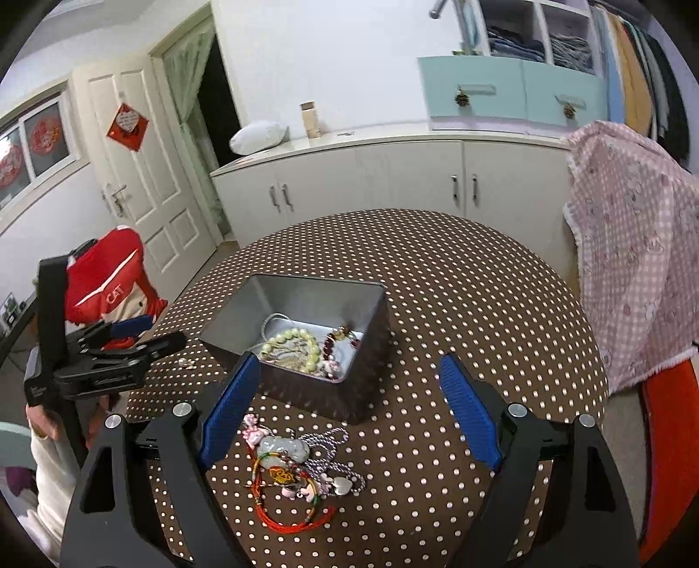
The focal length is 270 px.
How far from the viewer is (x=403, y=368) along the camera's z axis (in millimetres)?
223

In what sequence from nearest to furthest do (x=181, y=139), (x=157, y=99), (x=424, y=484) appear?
(x=424, y=484) < (x=157, y=99) < (x=181, y=139)

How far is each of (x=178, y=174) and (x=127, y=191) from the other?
0.558m

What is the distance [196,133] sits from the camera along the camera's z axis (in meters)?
1.878

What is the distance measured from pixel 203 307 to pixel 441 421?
344 millimetres

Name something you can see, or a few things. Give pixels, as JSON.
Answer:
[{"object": "pale bead bracelet", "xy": [291, 345]}]

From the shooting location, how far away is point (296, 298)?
10.30 inches

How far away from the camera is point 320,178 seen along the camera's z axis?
100.5 cm

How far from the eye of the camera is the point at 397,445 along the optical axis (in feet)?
0.559

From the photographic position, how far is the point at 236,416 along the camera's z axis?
8.1 centimetres

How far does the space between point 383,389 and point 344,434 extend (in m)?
0.051

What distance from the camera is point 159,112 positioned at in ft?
4.614

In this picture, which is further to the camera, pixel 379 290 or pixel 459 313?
pixel 459 313

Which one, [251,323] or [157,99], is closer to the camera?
[251,323]

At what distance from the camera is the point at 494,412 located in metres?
0.070

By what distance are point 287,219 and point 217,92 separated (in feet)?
5.196

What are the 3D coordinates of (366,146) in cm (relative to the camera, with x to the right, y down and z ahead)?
(6.3, -48.9, 86.3)

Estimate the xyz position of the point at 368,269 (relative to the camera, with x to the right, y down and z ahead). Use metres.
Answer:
(0.025, -0.020, 0.348)
